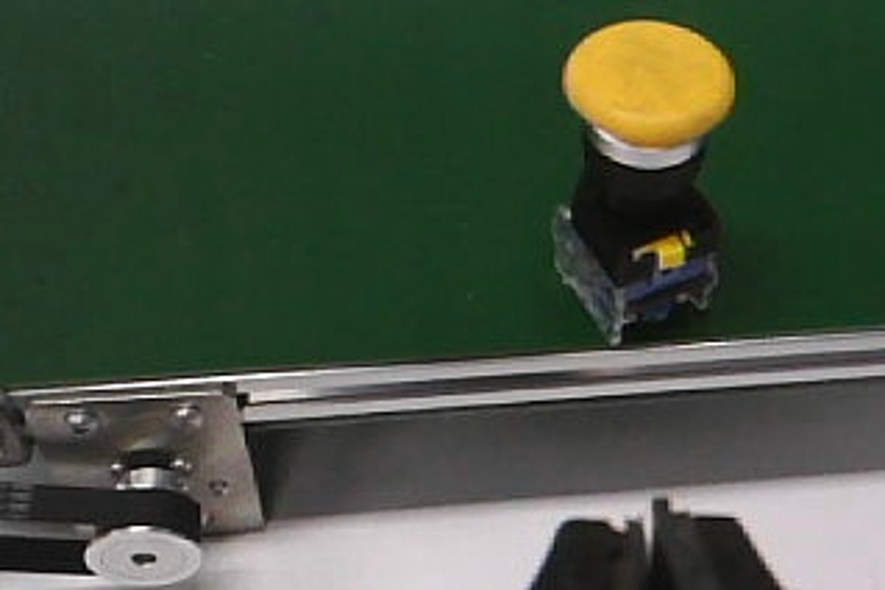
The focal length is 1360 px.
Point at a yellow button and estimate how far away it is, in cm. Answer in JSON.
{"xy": [655, 84], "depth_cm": 30.2}
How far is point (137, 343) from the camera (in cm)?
33.8
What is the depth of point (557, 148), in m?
0.389
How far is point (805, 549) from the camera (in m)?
0.393
